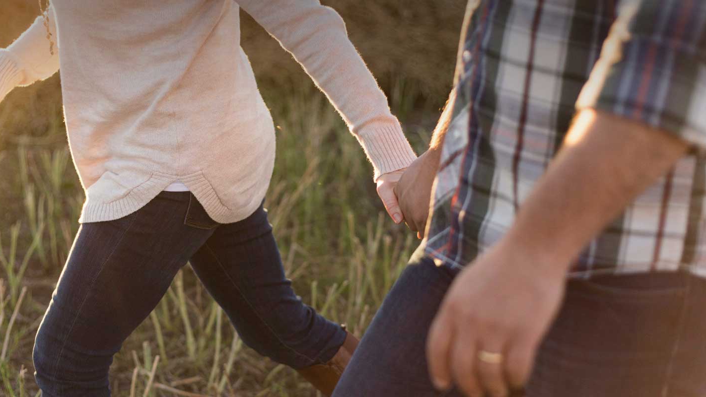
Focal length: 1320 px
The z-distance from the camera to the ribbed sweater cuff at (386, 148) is 2.3 m.
